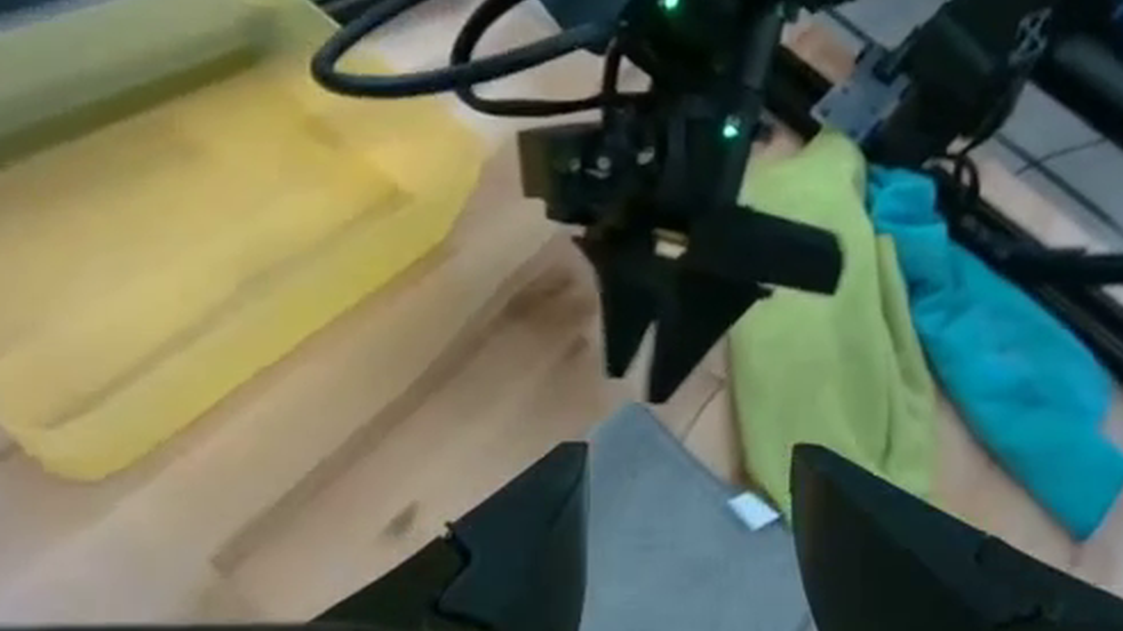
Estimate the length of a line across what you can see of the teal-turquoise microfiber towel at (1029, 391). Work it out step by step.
Actual size ≈ 25.6 cm
Edge pixels: (872, 217), (1120, 492)
Apparent size = sqrt((1120 - 872)^2 + (492 - 217)^2) = 370 px
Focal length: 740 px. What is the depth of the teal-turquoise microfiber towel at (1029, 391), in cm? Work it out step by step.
Distance from the camera = focal length * actual size / apparent size = 740 * 25.6 / 370 = 51.2 cm
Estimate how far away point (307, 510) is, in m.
0.338
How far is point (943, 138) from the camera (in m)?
0.596
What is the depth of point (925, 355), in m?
0.547
